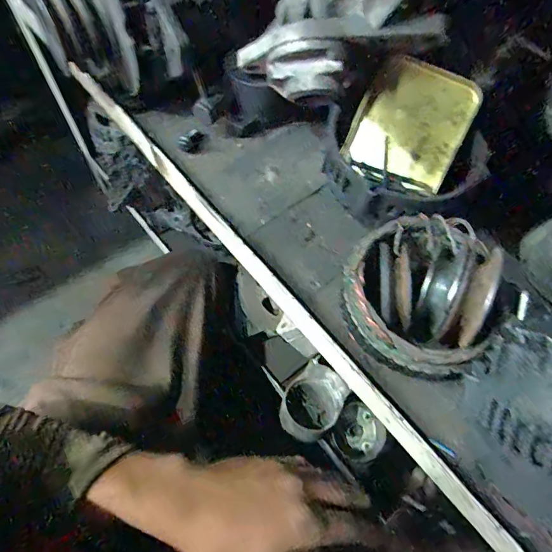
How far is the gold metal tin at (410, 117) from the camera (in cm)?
37.6
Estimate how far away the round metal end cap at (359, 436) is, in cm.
61.5
